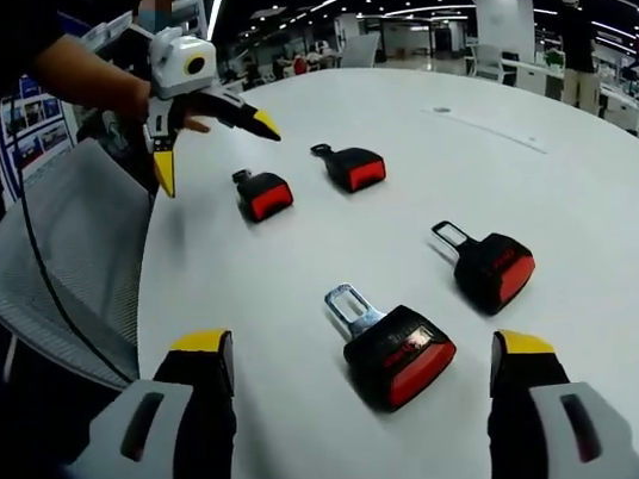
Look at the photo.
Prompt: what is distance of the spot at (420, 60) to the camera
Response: 429.1 cm

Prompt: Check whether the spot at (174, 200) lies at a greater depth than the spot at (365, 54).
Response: No

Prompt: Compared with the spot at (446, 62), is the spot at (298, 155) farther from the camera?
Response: No

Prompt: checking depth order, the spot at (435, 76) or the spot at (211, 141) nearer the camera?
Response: The spot at (211, 141)

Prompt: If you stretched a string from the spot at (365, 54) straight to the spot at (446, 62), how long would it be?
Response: 421.0 cm

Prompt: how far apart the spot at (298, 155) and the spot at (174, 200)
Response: 23.1 cm

